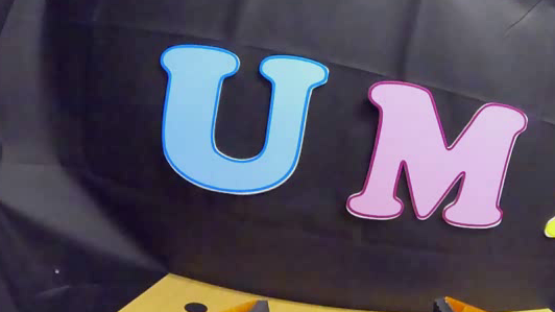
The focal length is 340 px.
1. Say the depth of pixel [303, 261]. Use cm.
74.8 centimeters.
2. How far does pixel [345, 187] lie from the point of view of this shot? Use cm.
67.5 centimeters.
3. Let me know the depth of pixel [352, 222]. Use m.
0.692 meters.
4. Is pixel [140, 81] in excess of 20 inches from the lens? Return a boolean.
True
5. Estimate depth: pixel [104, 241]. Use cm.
77.5 centimeters.
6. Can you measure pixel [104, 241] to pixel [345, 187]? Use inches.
25.2 inches.
